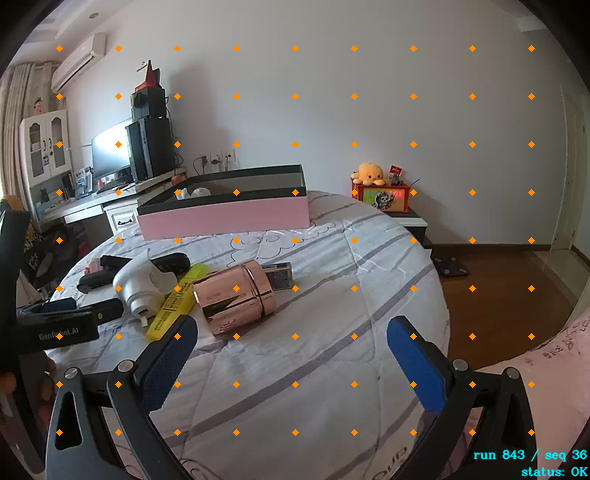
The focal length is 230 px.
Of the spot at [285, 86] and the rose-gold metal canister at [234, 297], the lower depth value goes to the rose-gold metal canister at [234, 297].
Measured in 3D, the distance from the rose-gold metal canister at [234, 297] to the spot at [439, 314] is sixteen centimetres.
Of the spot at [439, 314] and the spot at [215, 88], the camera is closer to the spot at [439, 314].
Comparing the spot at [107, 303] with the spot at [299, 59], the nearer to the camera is the spot at [107, 303].
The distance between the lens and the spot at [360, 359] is thirteen centimetres.
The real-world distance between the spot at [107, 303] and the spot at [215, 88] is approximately one hundred forty-eight centimetres.
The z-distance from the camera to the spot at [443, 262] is one hundred thirty-eight centimetres.
